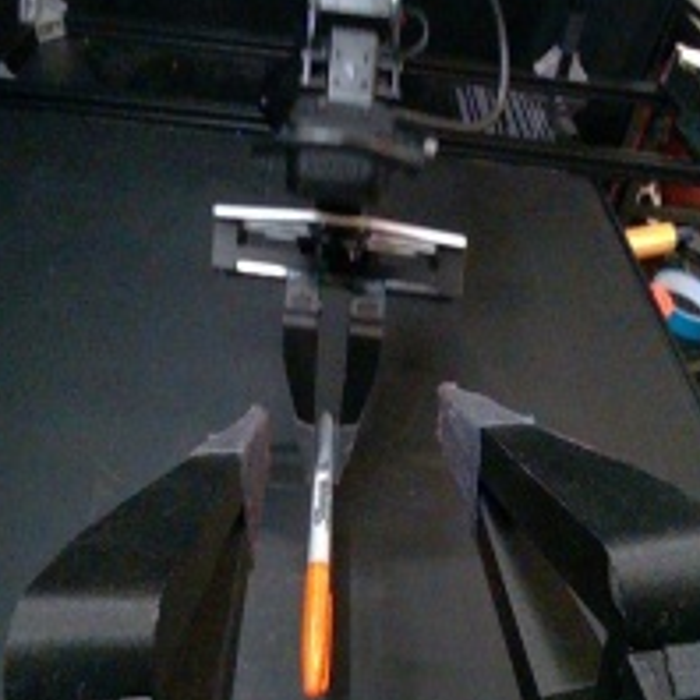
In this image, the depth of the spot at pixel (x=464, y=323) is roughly 48 cm.
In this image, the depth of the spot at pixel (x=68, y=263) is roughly 47 cm.
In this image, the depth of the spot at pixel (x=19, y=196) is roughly 52 cm.
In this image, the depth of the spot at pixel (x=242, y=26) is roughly 78 cm.
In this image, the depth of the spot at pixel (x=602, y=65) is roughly 78 cm.
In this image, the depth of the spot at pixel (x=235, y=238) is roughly 31 cm.
